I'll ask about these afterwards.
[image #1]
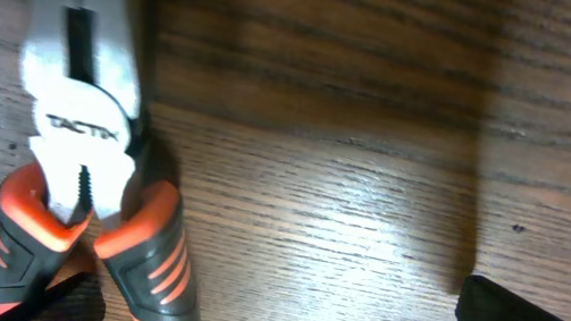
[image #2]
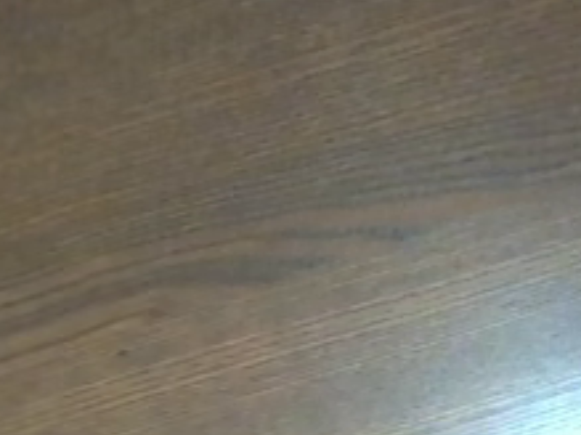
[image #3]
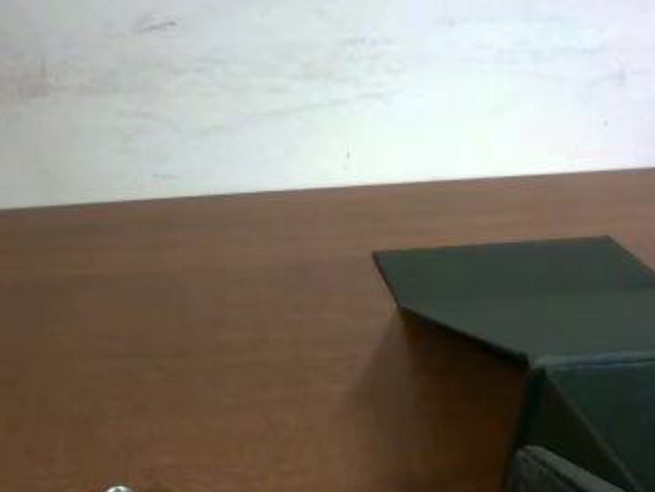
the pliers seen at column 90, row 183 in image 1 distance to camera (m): 0.070
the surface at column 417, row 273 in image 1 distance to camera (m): 0.098
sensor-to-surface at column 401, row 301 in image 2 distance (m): 0.324
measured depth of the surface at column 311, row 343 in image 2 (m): 0.321
